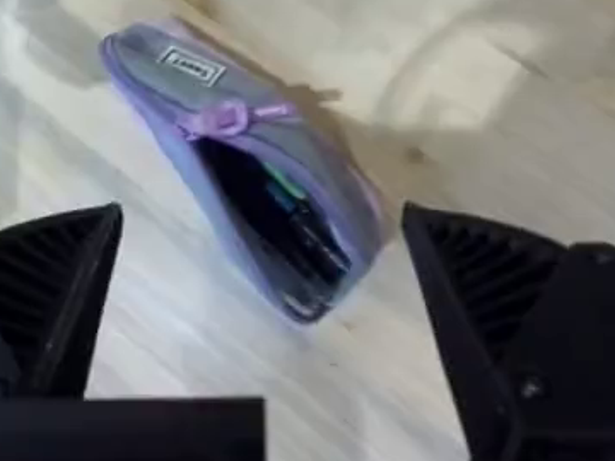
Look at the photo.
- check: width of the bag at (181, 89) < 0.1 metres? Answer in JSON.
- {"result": true}
